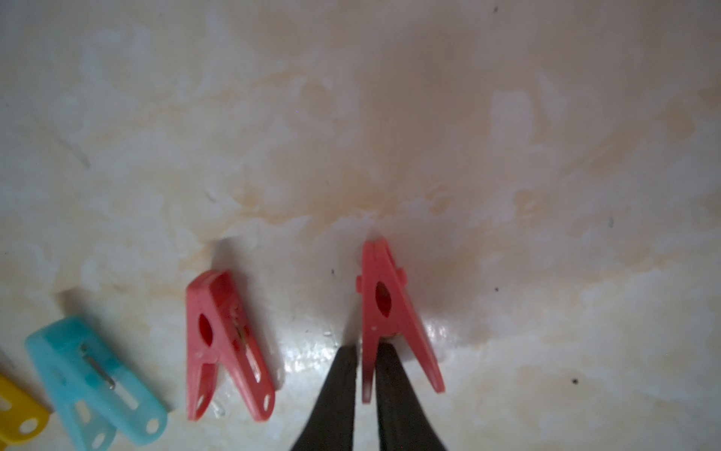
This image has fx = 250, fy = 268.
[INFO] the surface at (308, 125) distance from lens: 0.078 metres
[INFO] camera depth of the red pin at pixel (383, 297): 0.081 metres
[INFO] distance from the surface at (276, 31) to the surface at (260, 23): 0.005 metres
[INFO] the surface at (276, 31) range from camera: 0.072 metres
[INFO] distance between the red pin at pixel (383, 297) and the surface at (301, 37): 0.076 metres
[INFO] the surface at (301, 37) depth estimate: 0.072 metres
